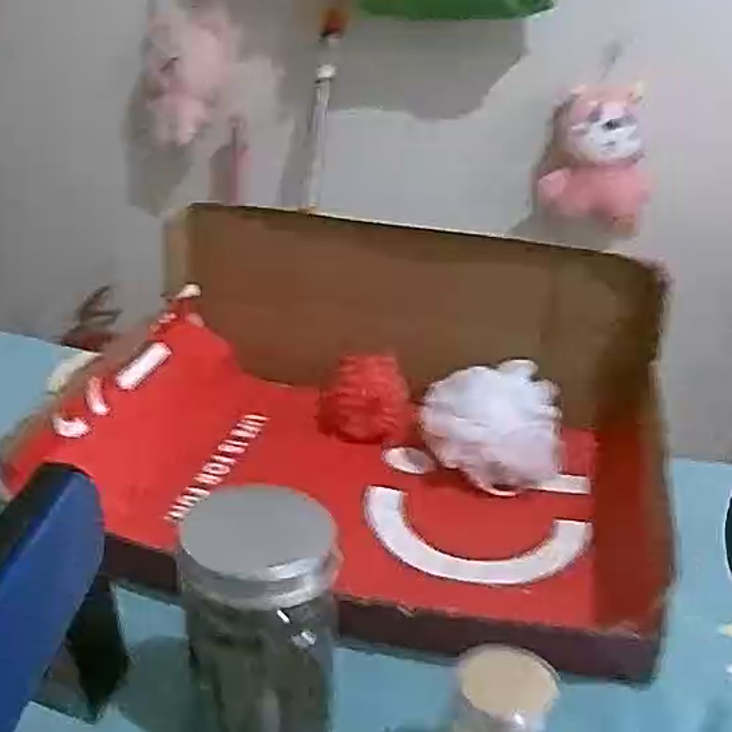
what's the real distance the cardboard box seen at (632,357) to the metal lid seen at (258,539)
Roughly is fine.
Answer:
15 in
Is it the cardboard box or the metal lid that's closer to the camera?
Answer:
The metal lid
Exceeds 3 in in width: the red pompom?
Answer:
No
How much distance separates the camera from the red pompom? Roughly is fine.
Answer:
22 in
